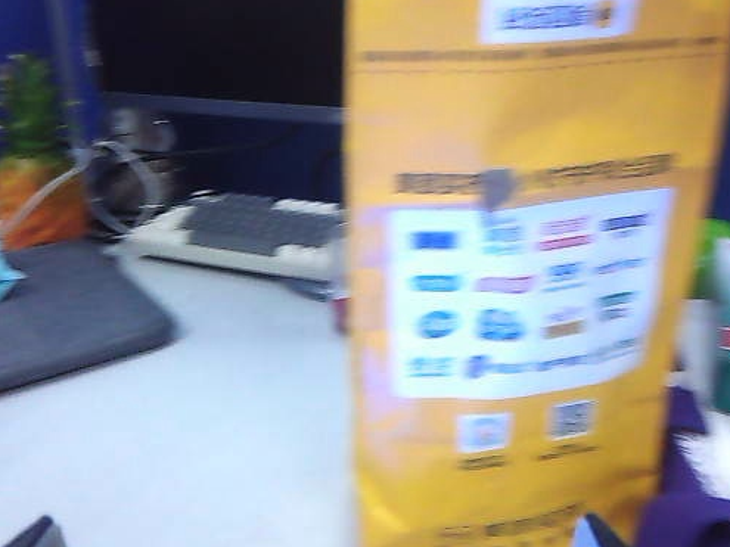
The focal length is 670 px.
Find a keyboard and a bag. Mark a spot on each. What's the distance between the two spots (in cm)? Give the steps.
Keyboard: pixel (232, 230), depth ≈ 75.2 cm
Bag: pixel (533, 127), depth ≈ 24.9 cm
Offset in the image plane ≈ 22.5 cm
Depth offset = 75.2 − 24.9 = 50.3 cm
Straight-line distance = √(offset in the image plane² + depth offset²) = √(22.5² + 50.3²) = 55.1 cm
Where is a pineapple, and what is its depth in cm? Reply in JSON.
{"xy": [31, 157], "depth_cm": 74.6}
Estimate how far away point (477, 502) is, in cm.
31.6
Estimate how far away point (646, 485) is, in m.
0.341
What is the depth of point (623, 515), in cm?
34.3
